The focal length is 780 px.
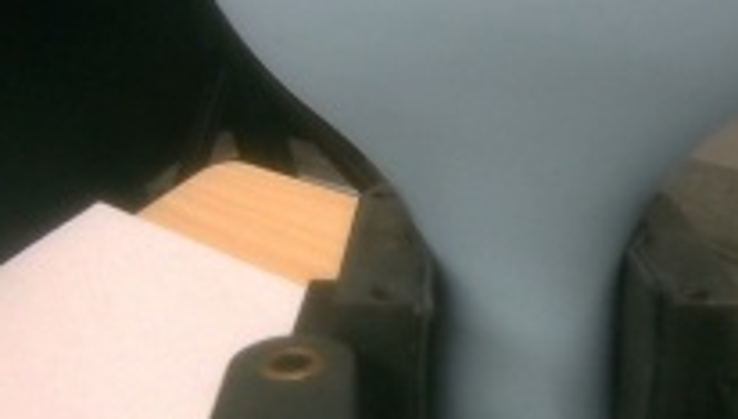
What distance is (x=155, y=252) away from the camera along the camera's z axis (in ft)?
1.550

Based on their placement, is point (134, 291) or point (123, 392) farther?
point (134, 291)

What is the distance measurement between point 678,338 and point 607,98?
24 mm

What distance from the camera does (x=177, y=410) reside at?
36.6cm

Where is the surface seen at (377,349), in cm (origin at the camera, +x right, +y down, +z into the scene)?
(0.1, 1.4, 7.8)

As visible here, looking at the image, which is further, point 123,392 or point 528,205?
point 123,392

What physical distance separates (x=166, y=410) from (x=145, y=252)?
0.132m

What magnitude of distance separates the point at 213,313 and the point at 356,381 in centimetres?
35.8

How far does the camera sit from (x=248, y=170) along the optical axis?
57.2cm

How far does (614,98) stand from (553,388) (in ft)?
0.109

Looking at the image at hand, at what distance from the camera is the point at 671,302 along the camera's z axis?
73 millimetres

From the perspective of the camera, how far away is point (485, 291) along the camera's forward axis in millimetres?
85

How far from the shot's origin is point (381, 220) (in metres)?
0.096

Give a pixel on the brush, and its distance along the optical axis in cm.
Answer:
(542, 26), 6.9 cm

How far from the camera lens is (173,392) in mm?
376

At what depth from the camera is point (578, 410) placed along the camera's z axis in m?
0.087

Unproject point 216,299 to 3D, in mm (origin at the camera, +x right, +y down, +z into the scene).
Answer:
(-80, 48, 427)

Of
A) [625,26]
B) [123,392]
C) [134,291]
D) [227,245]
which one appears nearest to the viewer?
[625,26]
